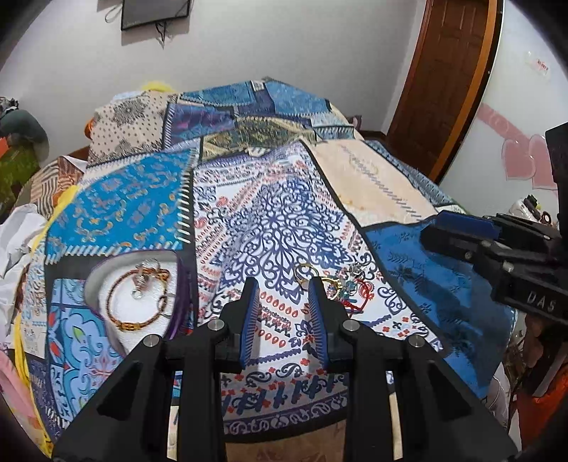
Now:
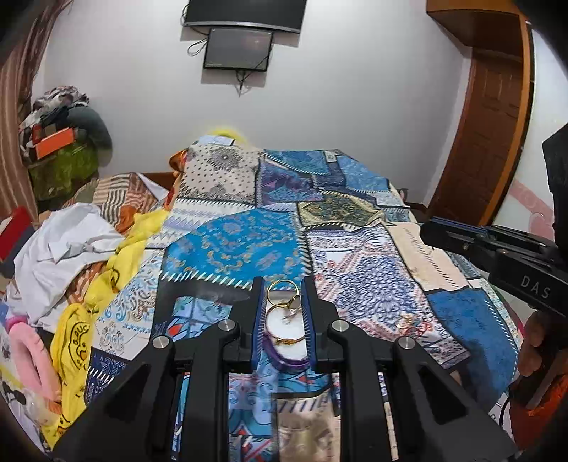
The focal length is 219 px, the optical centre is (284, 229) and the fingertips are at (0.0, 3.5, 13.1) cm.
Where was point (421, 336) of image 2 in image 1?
[354, 309]
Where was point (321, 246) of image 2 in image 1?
[211, 181]
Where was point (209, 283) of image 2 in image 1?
[77, 257]
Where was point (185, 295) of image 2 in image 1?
[57, 277]
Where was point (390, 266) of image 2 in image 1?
[299, 192]
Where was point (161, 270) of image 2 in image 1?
[45, 254]
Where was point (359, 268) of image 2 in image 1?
[254, 202]
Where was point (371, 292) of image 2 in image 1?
[258, 237]
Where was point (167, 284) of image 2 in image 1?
[49, 269]
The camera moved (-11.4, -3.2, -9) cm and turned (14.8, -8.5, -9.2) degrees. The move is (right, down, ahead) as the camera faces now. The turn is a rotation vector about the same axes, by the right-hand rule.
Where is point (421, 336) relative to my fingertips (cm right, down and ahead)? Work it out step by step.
Match in image 1: (354, 309)
Lens distortion: too large to triangulate
Depth by eye: about 20.3 cm
Right of the camera: about 16.6 cm
Down from the camera: about 13.0 cm
Offset = (right, down, depth) - fingertips = (16.6, 13.0, 20.3) - (0.0, 3.5, 13.1) = (16.6, 9.5, 7.2) cm
Is that point where the fingertips would close? no
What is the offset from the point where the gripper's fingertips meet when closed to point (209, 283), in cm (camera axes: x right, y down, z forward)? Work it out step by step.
Match in image 1: (77, 257)
Lens distortion: too large to triangulate
Depth by eye: about 26.8 cm
Right of the camera: about -9.8 cm
Down from the camera: about 7.1 cm
Offset = (right, down, depth) - fingertips = (-9.8, 7.1, 26.8) - (0.0, 3.5, 13.1) = (-9.8, 3.6, 13.7) cm
Is that point where the fingertips would close? no
